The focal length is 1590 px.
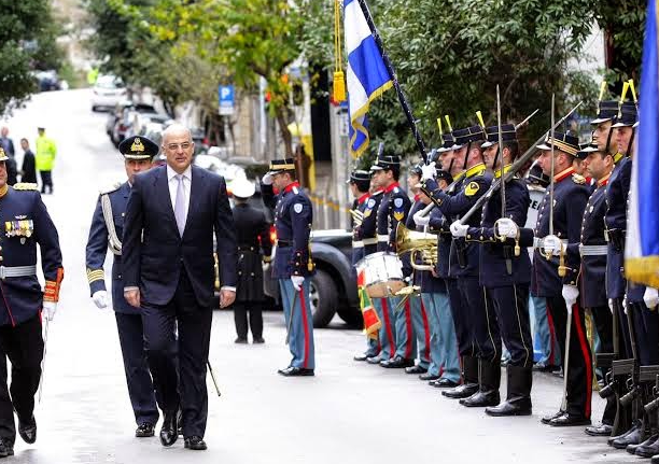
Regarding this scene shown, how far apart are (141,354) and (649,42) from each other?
624cm

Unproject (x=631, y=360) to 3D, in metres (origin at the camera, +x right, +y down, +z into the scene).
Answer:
(2.06, 0.87, 10.91)

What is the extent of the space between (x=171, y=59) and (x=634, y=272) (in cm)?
4576

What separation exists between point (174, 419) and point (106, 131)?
61.8 meters

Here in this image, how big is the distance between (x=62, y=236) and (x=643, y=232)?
97.5ft

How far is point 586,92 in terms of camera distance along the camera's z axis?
18.8m

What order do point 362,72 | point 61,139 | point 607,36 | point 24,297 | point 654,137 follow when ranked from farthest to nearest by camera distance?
point 61,139, point 607,36, point 362,72, point 24,297, point 654,137

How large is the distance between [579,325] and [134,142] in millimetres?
3605

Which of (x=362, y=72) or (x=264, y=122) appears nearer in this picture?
(x=362, y=72)

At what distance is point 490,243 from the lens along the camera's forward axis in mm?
12535

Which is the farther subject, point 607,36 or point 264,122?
point 264,122

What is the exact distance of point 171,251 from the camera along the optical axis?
10.9m

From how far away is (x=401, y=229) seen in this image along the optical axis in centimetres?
1572

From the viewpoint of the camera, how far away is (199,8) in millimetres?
35580

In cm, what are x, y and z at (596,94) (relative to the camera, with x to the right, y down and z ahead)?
(314, -162, 1881)

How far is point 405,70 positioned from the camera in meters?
18.3

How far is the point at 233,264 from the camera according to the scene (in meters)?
10.9

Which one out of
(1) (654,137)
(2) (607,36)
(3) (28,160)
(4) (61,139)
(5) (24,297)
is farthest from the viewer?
(4) (61,139)

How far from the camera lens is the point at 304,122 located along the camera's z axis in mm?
44760

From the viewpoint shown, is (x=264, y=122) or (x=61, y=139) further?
(x=61, y=139)

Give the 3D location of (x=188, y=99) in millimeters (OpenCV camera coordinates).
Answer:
(-4592, -4329, 51930)

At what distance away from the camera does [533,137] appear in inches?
762

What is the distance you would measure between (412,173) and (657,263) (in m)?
9.48
